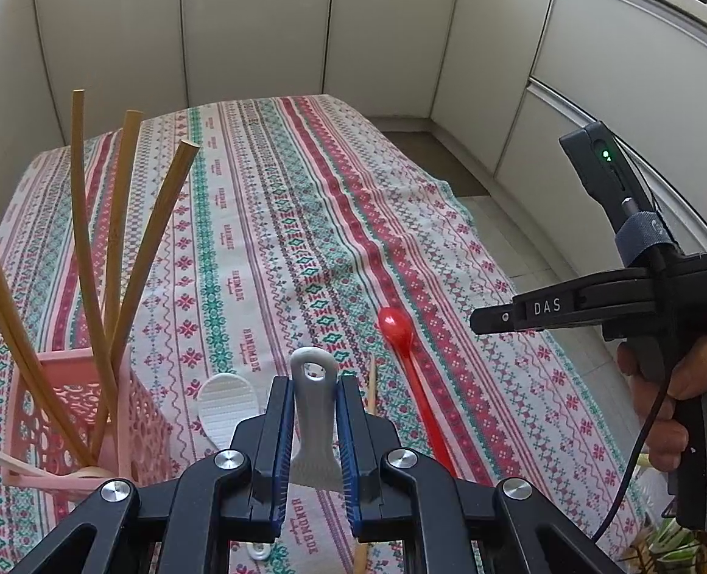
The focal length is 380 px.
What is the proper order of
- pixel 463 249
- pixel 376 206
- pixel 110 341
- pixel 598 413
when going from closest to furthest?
pixel 110 341, pixel 598 413, pixel 463 249, pixel 376 206

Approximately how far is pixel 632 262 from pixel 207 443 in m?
0.279

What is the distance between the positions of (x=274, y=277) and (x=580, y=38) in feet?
2.726

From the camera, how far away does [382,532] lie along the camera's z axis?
0.223 ft

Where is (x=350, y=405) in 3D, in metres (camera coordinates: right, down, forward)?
(-0.001, 0.035, 0.107)

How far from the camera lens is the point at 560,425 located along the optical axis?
285 mm

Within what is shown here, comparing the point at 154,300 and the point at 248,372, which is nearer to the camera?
the point at 248,372

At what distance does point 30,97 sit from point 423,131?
1.259 m

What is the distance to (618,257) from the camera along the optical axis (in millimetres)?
672

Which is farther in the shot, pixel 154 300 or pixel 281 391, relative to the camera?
pixel 154 300

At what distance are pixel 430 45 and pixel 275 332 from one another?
1.114m

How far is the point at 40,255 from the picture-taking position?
1.031 ft

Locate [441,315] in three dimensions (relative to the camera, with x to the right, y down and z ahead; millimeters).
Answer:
(82, 27, 345)

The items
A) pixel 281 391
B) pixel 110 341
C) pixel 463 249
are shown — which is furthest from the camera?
pixel 463 249

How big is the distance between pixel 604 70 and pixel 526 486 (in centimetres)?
85.9

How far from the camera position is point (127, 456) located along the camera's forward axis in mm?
133

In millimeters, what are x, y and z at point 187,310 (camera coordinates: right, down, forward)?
(-144, 20, 304)

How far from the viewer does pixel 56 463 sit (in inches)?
6.12

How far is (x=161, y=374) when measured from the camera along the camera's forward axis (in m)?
0.261

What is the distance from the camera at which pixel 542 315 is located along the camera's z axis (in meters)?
0.162

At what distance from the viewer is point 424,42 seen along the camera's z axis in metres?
0.990

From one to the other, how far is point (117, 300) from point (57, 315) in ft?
0.679

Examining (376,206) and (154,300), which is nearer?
(154,300)
